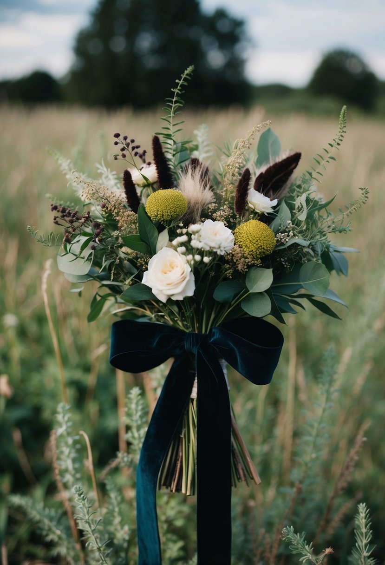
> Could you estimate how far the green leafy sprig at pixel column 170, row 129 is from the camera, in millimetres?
Around 676 mm.
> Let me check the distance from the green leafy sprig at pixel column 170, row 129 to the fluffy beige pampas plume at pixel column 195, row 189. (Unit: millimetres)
Around 76 mm.
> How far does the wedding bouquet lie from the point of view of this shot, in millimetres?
Around 723 mm.
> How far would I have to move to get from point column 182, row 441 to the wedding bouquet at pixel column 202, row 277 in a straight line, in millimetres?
Around 220 mm.
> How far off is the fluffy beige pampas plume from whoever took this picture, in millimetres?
Around 678 mm.
